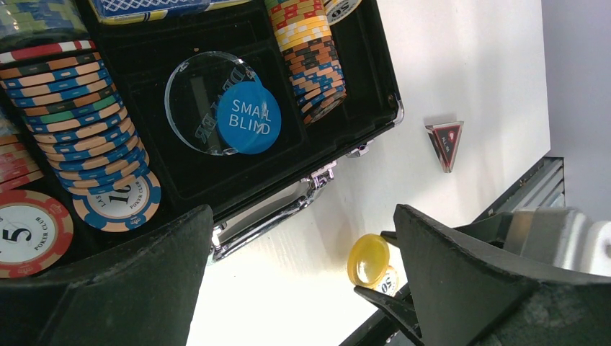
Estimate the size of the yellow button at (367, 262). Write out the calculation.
True size ≈ 4.5 cm
Opposite edges: (362, 285), (374, 234)
Size in the image = √((374 − 362)² + (285 − 234)²) = 52 px
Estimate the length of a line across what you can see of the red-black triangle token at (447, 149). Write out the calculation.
True size ≈ 6.0 cm
Opposite edges: (444, 123), (450, 171)
Size in the image = √((450 − 444)² + (171 − 123)²) = 48 px
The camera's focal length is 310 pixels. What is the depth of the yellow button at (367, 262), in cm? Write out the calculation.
Depth = focal length × true size ÷ size in the image = 310 × 4.5 ÷ 52 = 26.8 cm
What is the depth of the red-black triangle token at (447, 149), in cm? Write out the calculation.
Depth = focal length × true size ÷ size in the image = 310 × 6.0 ÷ 48 = 38.8 cm
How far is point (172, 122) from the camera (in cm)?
17.7
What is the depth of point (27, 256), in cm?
14.1
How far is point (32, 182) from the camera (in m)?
0.14
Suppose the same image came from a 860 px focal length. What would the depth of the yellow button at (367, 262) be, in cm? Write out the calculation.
Depth = focal length × true size ÷ size in the image = 860 × 4.5 ÷ 52 = 74.4 cm
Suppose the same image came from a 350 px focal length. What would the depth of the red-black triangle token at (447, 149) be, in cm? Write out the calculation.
Depth = focal length × true size ÷ size in the image = 350 × 6.0 ÷ 48 = 43.8 cm
